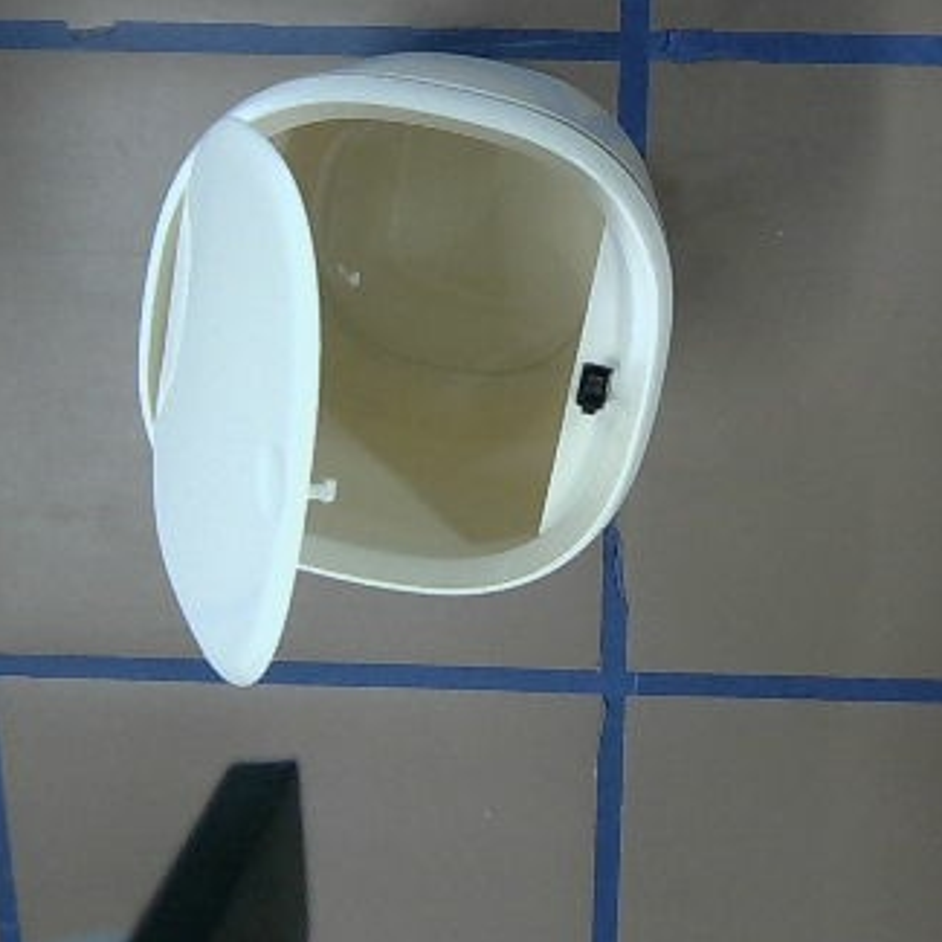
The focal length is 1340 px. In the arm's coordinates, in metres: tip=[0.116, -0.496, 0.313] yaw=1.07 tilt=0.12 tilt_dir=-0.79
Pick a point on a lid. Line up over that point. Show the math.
Lid: at (239, 384)
Spot straight below the gripper: (670, 278)
Error right in the image ≈ -0.092 m
Error up in the image ≈ 0.017 m (as if seen from straight overhead; perspective puts the point's pixel below the landing spot)
Image right, in the arm's axes = (cos(yaw), sin(yaw)) = (cos(1.07), sin(1.07)) = (0.480, 0.877)
Image up, in the arm's axes = (-sin(yaw), cos(yaw)) = (-0.877, 0.480)
Move = error right × image right + error up × image up = -0.092 × (0.480, 0.877) + 0.017 × (-0.877, 0.480) = (-0.059, -0.073) m
New position = tip + move = (0.116, -0.496) + (-0.059, -0.073) = (0.057, -0.569) m
Length of the move = √((-0.059)² + (-0.073)²) = 0.094 m
Lined up before the move (within 0.02 m)? 0.094 ≥ 0.02, so no
